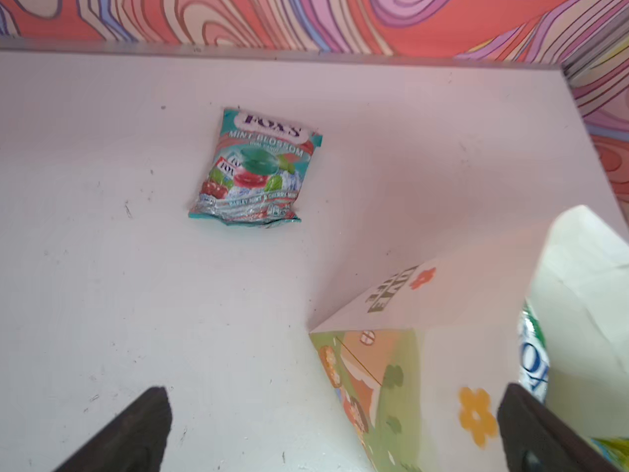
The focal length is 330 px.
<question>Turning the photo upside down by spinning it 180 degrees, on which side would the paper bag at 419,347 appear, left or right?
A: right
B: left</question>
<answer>B</answer>
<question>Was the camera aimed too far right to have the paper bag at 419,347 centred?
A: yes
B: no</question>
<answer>B</answer>
